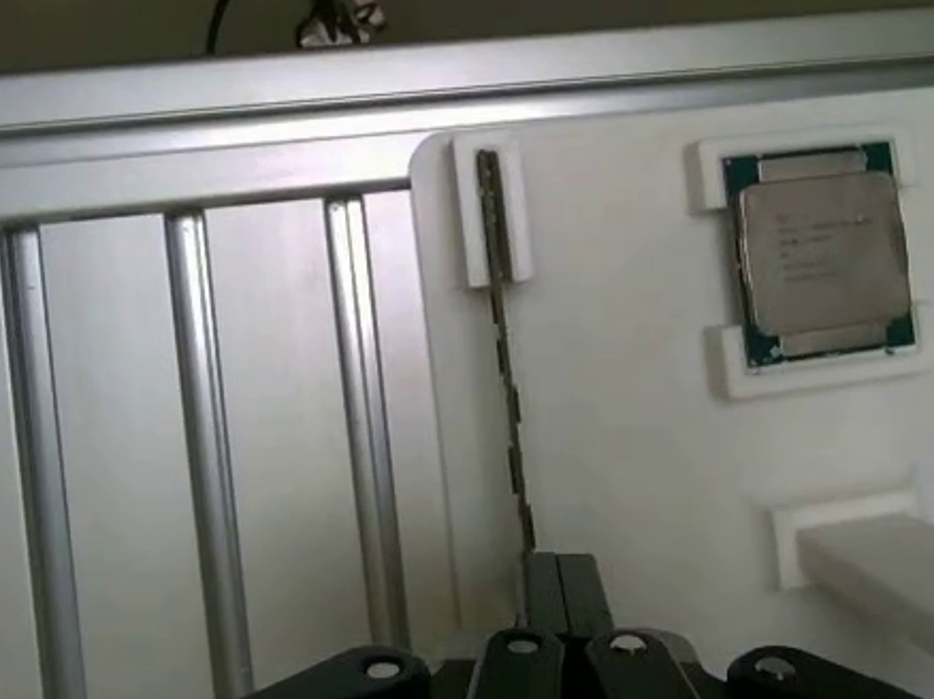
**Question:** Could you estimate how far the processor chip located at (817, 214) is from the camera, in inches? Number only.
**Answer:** 8.1

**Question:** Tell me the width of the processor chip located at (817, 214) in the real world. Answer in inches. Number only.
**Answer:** 1.7

